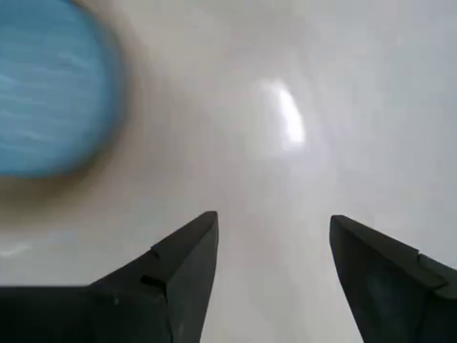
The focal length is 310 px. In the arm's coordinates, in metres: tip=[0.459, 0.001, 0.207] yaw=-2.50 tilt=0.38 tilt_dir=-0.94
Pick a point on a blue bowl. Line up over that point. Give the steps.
Blue bowl: at (29, 67)
Going straight down, the gripper lands at: (255, 195)
Error right in the image: about -0.223 m
Error up in the image: about 0.128 m
Image right, in the arm's axes = (cos(yaw), sin(yaw)) = (cos(-2.50), sin(-2.50)) = (-0.801, -0.598)
Image up, in the arm's axes = (-sin(yaw), cos(yaw)) = (0.598, -0.801)
Move = error right * image right + error up * image up = -0.223 * (-0.801, -0.598) + 0.128 * (0.598, -0.801) = (0.255, 0.031) m
New position = tip + move = (0.459, 0.001) + (0.255, 0.031) = (0.714, 0.032) m
Length of the move = sqrt(0.255^2 + 0.031^2) = 0.257 m
Lined up before the move (within 0.02 m)? 0.257 >= 0.02, so no
